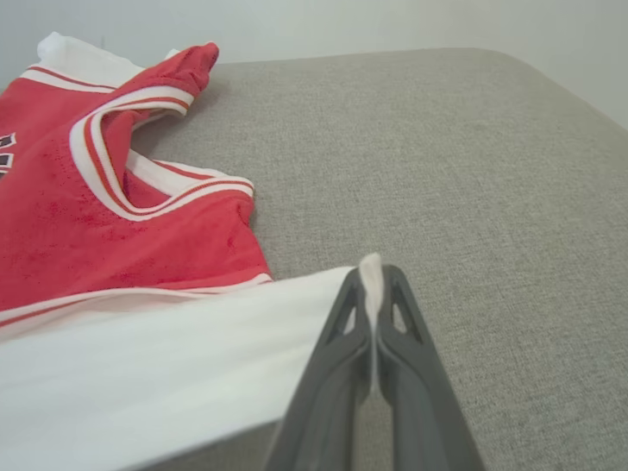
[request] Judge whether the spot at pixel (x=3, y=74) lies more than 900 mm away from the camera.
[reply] nope
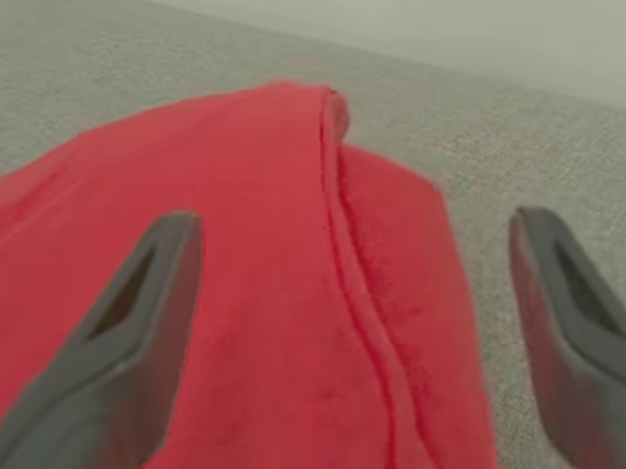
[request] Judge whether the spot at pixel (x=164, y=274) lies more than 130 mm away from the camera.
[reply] nope
